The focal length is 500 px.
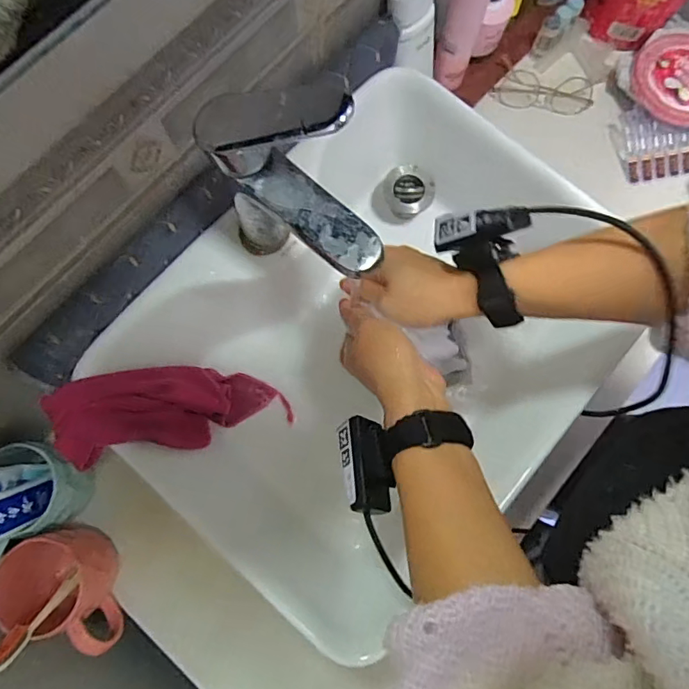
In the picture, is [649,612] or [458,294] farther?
[458,294]

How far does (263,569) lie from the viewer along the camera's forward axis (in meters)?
0.433

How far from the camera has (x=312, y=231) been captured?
0.343 meters

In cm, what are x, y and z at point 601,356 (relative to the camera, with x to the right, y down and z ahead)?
(23.6, 1.1, 46.1)

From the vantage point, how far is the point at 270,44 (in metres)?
0.421

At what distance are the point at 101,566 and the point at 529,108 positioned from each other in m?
0.729

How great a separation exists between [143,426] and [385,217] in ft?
1.145

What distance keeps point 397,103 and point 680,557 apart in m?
0.468

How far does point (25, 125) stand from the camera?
23.53 inches

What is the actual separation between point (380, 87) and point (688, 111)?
398 mm

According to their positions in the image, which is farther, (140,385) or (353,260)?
(140,385)

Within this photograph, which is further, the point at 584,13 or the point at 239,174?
the point at 584,13

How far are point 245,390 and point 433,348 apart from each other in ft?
0.729

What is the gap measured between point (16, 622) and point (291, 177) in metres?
0.449

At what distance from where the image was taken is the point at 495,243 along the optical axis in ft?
1.223

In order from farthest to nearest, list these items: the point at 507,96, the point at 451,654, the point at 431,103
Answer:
the point at 507,96 > the point at 431,103 > the point at 451,654

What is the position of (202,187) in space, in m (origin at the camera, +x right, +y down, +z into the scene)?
(-0.129, -0.142, 0.454)

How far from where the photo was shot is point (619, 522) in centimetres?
28.5

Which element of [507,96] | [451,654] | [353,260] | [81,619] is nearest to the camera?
[451,654]

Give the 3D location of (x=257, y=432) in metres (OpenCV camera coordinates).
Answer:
(-0.092, 0.093, 0.529)

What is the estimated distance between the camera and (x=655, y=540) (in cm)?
25.9

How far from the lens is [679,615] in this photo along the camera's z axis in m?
0.201

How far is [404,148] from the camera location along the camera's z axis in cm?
55.5
